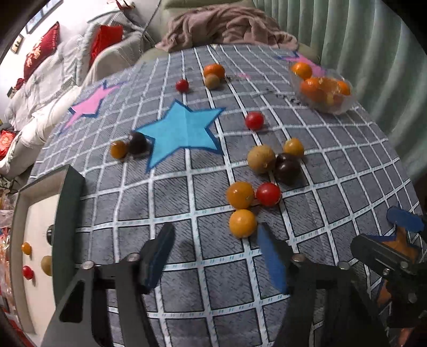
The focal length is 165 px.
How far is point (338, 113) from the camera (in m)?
0.189
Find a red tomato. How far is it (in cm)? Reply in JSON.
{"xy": [182, 86], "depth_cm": 23.5}
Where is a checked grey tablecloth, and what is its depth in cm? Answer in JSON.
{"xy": [187, 293], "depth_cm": 10.8}
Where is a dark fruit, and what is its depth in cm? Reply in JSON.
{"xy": [138, 142], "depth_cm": 17.3}
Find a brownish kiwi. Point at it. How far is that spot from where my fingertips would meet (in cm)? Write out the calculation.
Where the fingertips would meet: pixel (214, 225), depth ≈ 13.1 cm
Brownish kiwi: pixel (261, 159), depth ≈ 14.1 cm
Forward = object depth - fingertip depth = 14.1 - 13.1 = 1.0 cm
Right of the fingertips ≈ 4.0 cm
Down from the fingertips ≈ -5.5 cm
Straight-line distance = √(forward² + right² + down²) = √(1.0² + 4.0² + (-5.5)²) = 6.9 cm
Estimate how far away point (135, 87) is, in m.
0.288
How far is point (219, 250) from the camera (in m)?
0.125
